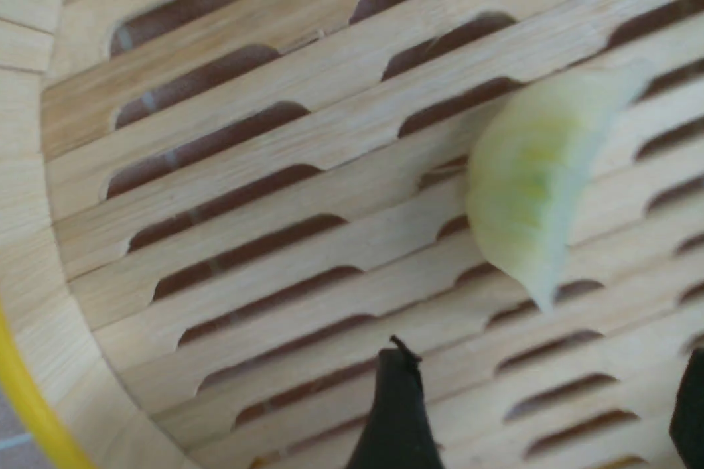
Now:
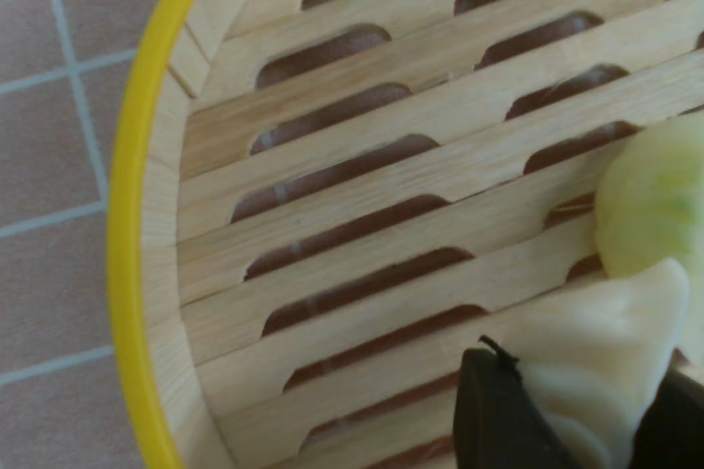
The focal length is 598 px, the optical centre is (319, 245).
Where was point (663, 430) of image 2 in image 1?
on the gripper
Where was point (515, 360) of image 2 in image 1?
on the gripper
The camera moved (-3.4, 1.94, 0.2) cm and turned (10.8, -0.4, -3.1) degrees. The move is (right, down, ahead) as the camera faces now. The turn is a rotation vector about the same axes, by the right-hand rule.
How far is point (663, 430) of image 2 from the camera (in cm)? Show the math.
In image 1: it moves with the camera, so can't triangulate
Depth ≈ 9.4 cm
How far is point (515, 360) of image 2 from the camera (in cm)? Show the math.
In image 1: it moves with the camera, so can't triangulate
Depth ≈ 10.9 cm
